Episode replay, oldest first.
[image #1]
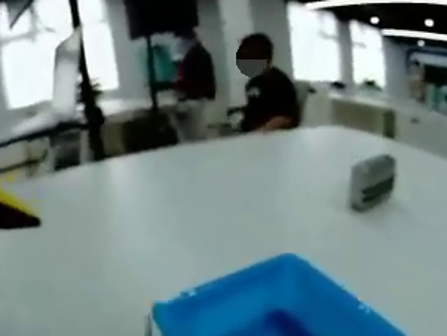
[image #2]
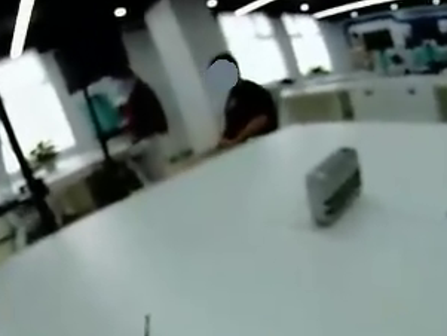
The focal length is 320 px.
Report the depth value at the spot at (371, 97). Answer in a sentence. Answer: The camera is 2.34 m from the spot at (371, 97).
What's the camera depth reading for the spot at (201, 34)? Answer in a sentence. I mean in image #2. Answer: It's 3.77 m away.
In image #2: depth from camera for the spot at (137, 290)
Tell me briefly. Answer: Depth: 0.33 m.
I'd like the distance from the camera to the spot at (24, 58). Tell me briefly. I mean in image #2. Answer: Depth: 3.54 m.
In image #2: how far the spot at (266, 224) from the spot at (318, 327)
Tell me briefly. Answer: 0.21 m or so.
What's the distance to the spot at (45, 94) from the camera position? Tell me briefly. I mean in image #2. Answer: 3.73 m from the camera.
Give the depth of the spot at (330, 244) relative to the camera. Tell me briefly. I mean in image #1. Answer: Approximately 0.36 m.
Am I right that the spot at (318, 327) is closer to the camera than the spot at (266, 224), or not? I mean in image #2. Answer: yes
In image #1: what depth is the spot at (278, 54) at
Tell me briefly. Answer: Approximately 3.90 m.
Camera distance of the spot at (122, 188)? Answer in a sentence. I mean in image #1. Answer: It's 0.55 m away.
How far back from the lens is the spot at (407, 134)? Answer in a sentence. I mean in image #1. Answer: That's 2.34 m.
